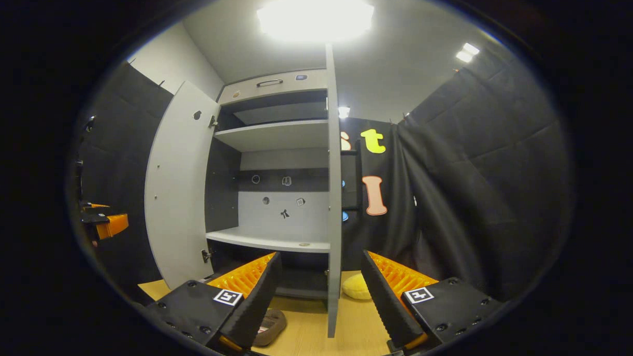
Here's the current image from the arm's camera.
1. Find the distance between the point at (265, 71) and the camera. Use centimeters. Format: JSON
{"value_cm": 60.1}
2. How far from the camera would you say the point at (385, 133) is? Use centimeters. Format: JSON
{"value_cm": 122.4}
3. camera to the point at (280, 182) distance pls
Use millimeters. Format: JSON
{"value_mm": 803}
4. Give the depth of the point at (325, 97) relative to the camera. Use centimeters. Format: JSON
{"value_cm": 61.2}
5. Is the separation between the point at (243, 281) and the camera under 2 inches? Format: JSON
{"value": false}
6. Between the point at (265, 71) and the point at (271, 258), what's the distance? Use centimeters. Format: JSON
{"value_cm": 82.7}
